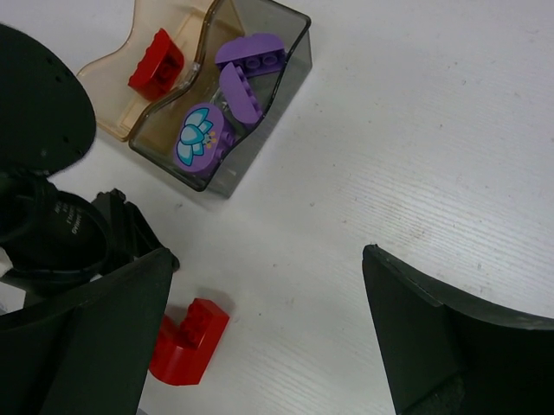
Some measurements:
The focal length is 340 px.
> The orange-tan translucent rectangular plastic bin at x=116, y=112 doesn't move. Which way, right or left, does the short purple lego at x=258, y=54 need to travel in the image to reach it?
left
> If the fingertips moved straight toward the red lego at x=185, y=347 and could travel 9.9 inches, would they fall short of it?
no
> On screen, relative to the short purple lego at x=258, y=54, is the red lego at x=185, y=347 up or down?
down
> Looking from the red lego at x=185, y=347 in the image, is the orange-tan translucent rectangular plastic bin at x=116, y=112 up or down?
up
